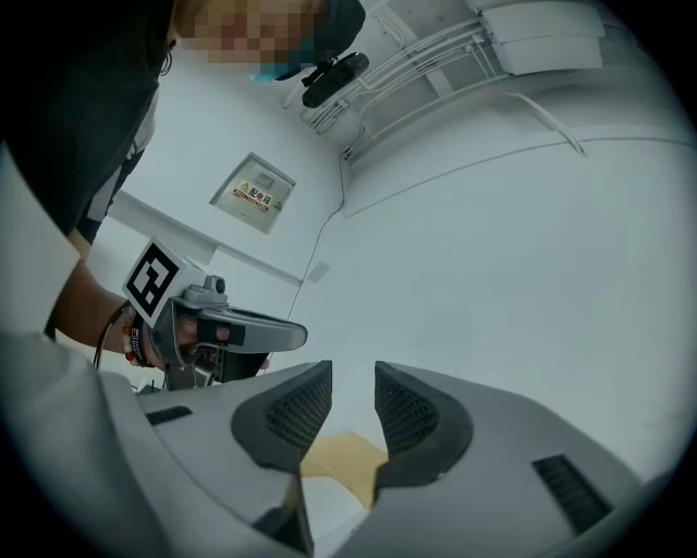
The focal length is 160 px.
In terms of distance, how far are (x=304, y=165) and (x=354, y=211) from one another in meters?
0.702

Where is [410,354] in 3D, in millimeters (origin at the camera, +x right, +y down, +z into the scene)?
(240, 309, 609)

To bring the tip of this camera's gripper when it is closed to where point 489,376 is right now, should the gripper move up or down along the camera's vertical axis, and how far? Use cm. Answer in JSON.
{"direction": "down", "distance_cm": 25.9}

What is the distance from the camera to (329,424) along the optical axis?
2.268ft

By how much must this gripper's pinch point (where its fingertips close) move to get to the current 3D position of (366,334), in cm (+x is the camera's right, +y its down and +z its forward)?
(8.8, 22.8, 69.6)

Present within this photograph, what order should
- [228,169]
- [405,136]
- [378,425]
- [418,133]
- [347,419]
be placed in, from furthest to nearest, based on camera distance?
[405,136] > [418,133] > [228,169] > [347,419] > [378,425]

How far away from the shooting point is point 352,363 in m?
0.780

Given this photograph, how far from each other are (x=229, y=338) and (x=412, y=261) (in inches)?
31.39

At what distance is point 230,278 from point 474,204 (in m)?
1.474

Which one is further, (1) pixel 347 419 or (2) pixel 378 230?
(2) pixel 378 230

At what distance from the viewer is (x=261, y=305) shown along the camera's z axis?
42.74 inches

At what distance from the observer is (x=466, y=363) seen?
0.453m

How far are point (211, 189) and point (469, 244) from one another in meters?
1.566

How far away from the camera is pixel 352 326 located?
0.889m

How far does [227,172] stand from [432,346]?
5.408ft

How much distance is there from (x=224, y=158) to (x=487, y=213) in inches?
67.52

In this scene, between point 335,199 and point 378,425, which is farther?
point 335,199

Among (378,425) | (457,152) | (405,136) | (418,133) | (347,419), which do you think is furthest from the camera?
(405,136)

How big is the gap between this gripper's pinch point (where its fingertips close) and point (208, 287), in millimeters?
150

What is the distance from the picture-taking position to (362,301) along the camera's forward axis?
0.916 m

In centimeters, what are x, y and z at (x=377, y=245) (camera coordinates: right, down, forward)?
(16.9, -20.1, 101.0)

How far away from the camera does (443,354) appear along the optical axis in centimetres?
52.0

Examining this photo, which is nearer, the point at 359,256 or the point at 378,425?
the point at 378,425

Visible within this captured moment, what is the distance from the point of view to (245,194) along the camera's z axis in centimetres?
104.6

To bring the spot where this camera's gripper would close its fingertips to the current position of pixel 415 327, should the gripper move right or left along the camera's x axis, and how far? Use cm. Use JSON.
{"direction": "right", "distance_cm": 27.7}

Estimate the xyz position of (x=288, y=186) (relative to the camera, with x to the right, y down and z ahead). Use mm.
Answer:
(-543, -795, 1285)

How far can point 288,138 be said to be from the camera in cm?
127.2
